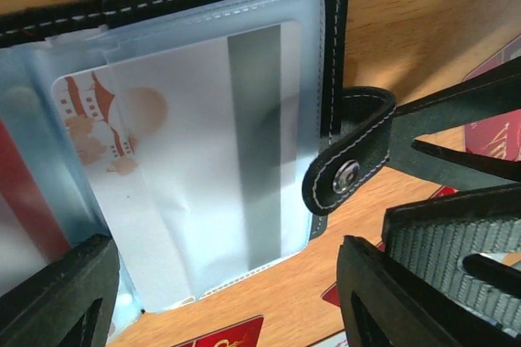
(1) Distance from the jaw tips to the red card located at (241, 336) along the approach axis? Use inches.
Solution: 1.4
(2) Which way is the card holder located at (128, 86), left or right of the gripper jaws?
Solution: left
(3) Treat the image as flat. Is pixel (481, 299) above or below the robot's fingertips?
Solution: below
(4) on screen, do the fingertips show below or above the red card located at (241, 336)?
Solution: above
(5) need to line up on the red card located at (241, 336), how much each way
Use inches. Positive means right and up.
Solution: 0.2, -3.4
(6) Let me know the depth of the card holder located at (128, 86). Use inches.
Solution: 2.9
